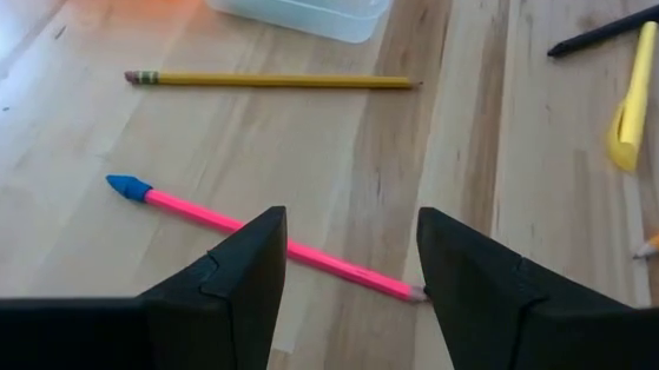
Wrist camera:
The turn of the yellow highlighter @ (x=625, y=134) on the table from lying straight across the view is 63 degrees.
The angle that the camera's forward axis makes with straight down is 23 degrees.
